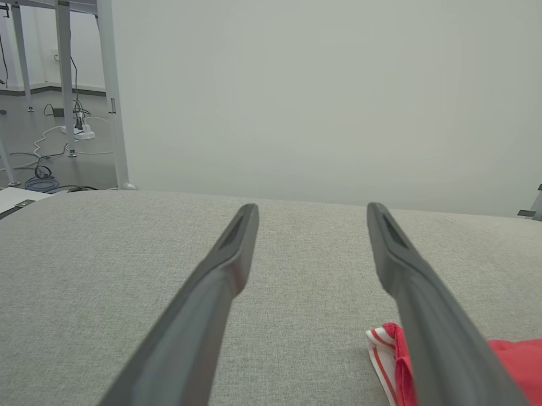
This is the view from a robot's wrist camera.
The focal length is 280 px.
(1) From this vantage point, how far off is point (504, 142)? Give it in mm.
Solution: 665mm
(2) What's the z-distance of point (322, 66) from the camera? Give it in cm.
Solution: 59.7cm
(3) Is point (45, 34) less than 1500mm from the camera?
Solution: No
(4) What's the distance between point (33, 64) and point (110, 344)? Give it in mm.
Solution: 3480mm
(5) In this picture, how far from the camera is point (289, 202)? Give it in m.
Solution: 0.501m
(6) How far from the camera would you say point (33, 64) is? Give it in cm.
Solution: 264.2cm
